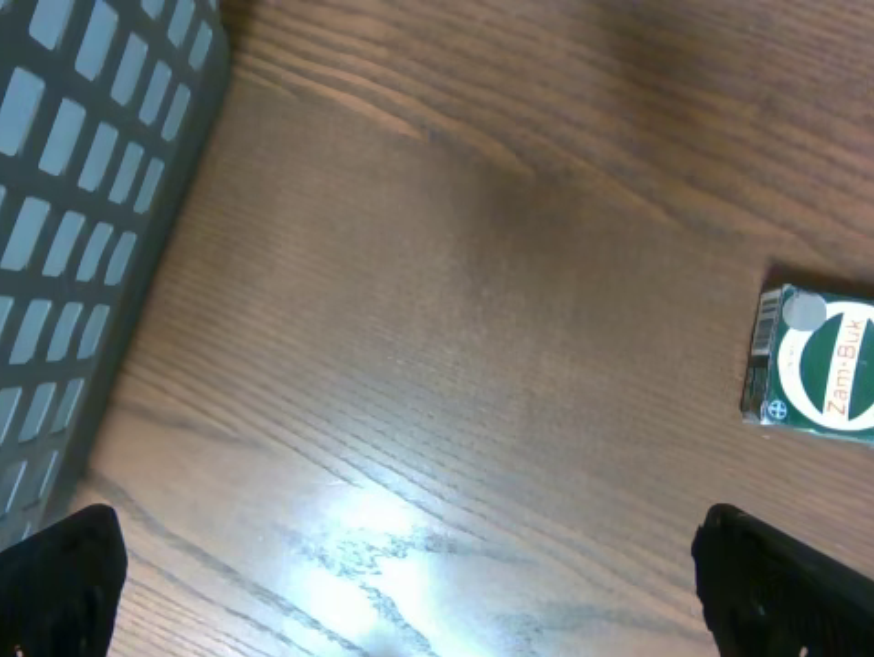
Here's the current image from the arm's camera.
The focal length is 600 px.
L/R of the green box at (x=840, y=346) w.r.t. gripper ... right
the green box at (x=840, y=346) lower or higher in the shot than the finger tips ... higher
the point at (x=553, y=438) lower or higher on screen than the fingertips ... higher
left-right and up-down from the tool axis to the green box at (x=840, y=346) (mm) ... 192 right, then 47 down
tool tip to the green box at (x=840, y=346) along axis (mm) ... 158
